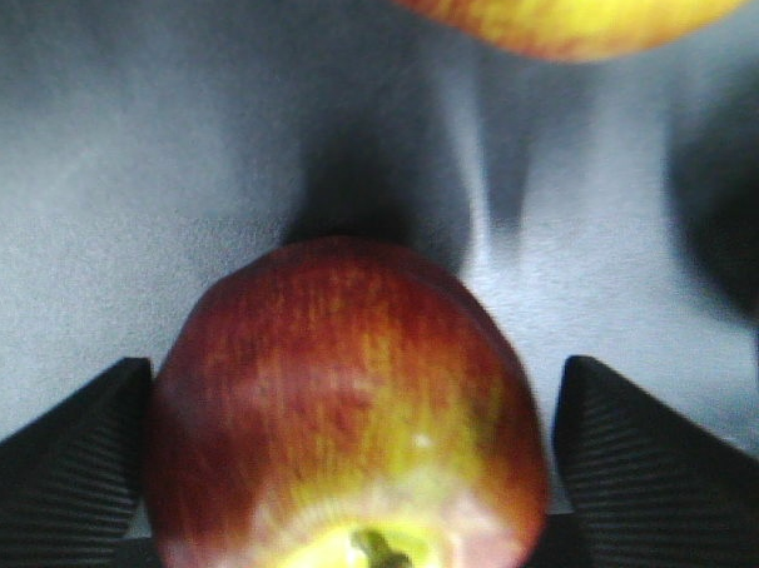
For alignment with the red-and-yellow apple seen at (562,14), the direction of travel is right.
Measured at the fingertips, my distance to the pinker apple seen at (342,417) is 3.4 cm.
